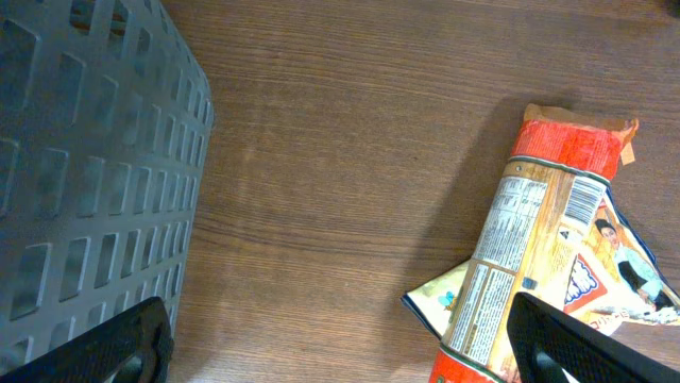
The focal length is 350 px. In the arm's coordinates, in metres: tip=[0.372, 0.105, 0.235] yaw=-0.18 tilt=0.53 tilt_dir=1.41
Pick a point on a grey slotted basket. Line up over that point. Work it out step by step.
Grey slotted basket: pixel (107, 113)
Going straight down, the gripper lands at: (343, 244)
Gap right in the picture ≈ -0.122 m
Gap up in the picture ≈ 0.080 m
Picture right, in the arm's axes = (cos(yaw), sin(yaw)) = (cos(-0.18), sin(-0.18)) = (0.984, -0.179)
Picture up, in the arm's axes = (-sin(yaw), cos(yaw)) = (0.179, 0.984)
Move = gap right × picture right + gap up × picture up = -0.122 × (0.984, -0.179) + 0.080 × (0.179, 0.984) = (-0.106, 0.101) m
Target = tip + move = (0.372, 0.105) + (-0.106, 0.101) = (0.266, 0.206) m
Distance to move = √((-0.106)² + 0.101²) = 0.146 m
Lined up already (within 0.02 m)? 0.146 ≥ 0.02, so no
